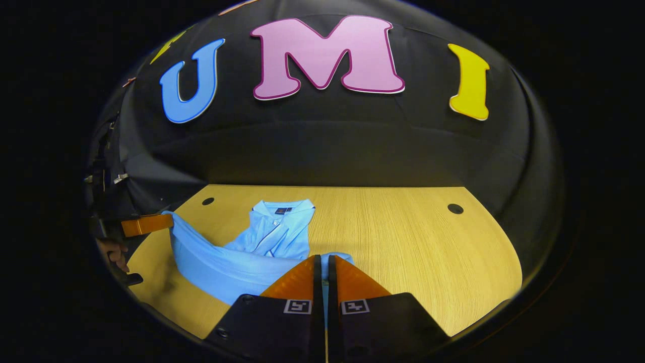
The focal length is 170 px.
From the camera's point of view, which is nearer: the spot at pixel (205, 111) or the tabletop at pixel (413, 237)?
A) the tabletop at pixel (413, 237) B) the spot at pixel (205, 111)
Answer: A
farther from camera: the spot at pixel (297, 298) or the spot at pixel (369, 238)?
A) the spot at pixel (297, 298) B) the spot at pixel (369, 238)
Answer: B
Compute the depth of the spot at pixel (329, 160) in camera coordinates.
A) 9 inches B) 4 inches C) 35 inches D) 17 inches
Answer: D
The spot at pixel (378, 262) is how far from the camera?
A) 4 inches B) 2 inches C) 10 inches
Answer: C
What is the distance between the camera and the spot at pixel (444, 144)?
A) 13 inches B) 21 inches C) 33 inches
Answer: A
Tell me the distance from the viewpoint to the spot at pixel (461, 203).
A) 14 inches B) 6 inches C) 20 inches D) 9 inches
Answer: A
